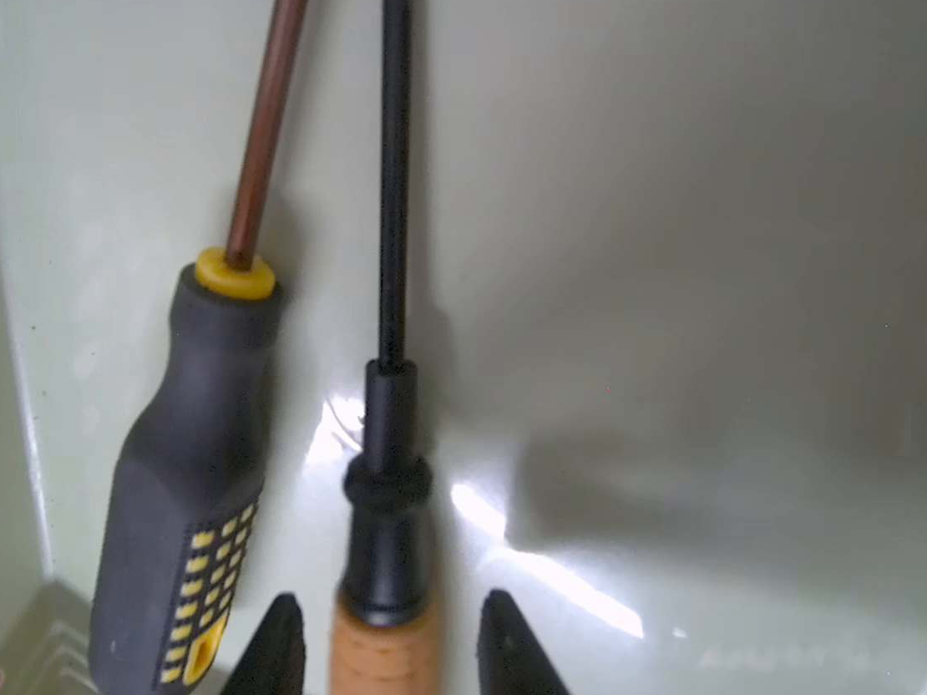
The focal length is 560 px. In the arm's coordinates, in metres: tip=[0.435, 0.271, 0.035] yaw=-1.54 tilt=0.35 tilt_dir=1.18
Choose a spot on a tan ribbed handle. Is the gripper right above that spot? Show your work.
Tan ribbed handle: pixel (387, 682)
Where the gripper would land: (418, 598)
Offset right in the picture ≈ -0.004 m
Offset up in the picture ≈ -0.015 m
Picture right, in the arm's axes = (cos(yaw), sin(yaw)) = (cos(-1.54), sin(-1.54)) = (0.031, -1.000)
Picture up, in the arm's axes = (-sin(yaw), cos(yaw)) = (1.000, 0.031)
Move = offset right · picture right + offset up · picture up = -0.004 · (0.031, -1.000) + (-0.015) · (1.000, 0.031) = (-0.015, 0.004) m
Target = tip + move = (0.435, 0.271) + (-0.015, 0.004) = (0.420, 0.275) m
Distance to move = √((-0.015)² + 0.004²) = 0.016 m
Lined up (within 0.02 m)? 0.016 < 0.02, so yes
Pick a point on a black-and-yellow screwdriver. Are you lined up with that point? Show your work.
Black-and-yellow screwdriver: pixel (186, 509)
Where the gripper would land: (418, 598)
Offset right in the picture ≈ -0.043 m
Offset up in the picture ≈ 0.012 m
Picture right, in the arm's axes = (cos(yaw), sin(yaw)) = (cos(-1.54), sin(-1.54)) = (0.031, -1.000)
Picture up, in the arm's axes = (-sin(yaw), cos(yaw)) = (1.000, 0.031)
Move = offset right · picture right + offset up · picture up = -0.043 · (0.031, -1.000) + 0.012 · (1.000, 0.031) = (0.011, 0.043) m
Target = tip + move = (0.435, 0.271) + (0.011, 0.043) = (0.446, 0.314) m
Distance to move = √(0.011² + 0.043²) = 0.044 m
Lined up (within 0.02 m)? 0.044 ≥ 0.02, so no
